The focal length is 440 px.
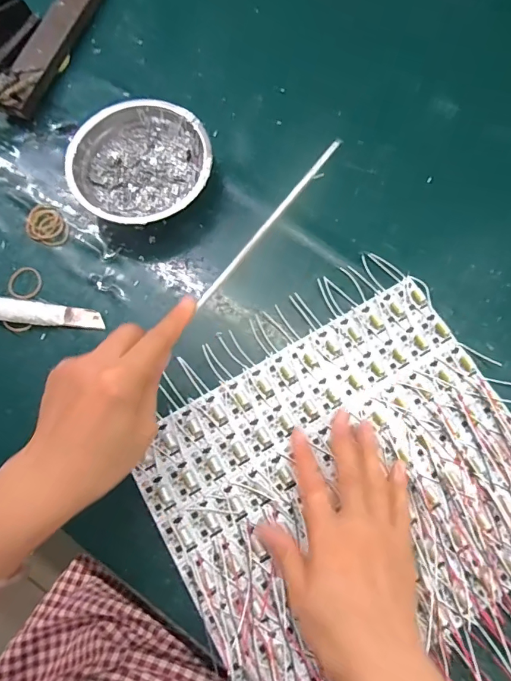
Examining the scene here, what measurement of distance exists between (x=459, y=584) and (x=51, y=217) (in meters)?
0.46

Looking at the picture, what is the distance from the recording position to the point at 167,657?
38.4 cm

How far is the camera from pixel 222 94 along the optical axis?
455 mm

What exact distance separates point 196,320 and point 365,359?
15.0 centimetres

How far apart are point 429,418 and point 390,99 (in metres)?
0.31

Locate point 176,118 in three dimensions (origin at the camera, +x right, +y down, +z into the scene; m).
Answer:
(-0.074, -0.208, 0.414)

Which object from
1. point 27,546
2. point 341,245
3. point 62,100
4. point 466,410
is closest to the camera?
point 27,546

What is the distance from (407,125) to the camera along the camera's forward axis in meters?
0.43

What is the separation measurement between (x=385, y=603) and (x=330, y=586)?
0.04 metres

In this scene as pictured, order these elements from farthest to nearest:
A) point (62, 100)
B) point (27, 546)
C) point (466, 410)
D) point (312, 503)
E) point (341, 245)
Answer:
1. point (62, 100)
2. point (341, 245)
3. point (466, 410)
4. point (312, 503)
5. point (27, 546)

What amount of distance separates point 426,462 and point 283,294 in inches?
7.17

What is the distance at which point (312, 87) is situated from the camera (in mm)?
451

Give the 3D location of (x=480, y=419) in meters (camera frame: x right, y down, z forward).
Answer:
(0.185, 0.065, 0.361)

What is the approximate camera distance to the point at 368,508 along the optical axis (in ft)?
1.03

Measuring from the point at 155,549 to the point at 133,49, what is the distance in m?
0.50

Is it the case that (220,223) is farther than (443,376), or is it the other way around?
(220,223)

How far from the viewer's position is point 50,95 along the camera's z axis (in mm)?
452

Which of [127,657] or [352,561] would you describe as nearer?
[352,561]

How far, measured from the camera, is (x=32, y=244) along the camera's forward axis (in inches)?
16.31

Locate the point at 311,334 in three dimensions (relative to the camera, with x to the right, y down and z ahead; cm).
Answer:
(4.8, -0.5, 38.3)

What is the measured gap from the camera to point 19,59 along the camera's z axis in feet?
1.46

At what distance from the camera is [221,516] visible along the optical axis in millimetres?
346

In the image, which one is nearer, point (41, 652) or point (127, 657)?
point (127, 657)
